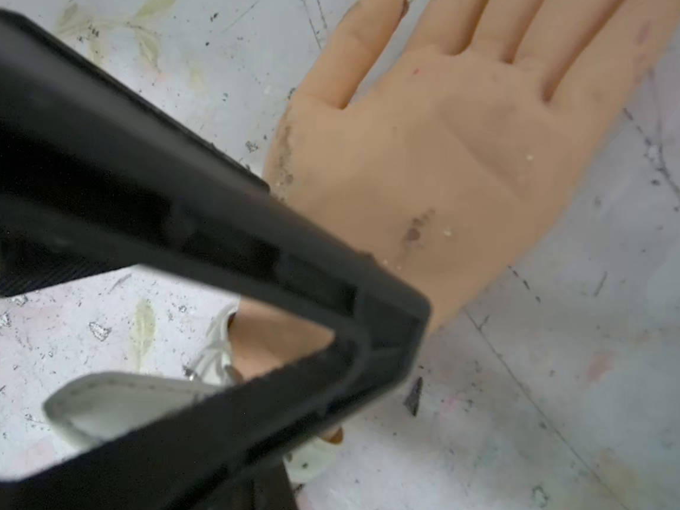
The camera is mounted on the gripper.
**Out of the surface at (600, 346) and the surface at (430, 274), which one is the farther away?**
the surface at (600, 346)

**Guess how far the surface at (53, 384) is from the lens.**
about 19.1 centimeters

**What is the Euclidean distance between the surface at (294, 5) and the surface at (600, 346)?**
about 16.8 centimeters

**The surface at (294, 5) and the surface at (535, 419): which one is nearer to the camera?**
the surface at (535, 419)

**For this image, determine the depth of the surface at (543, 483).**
about 14.4 centimeters

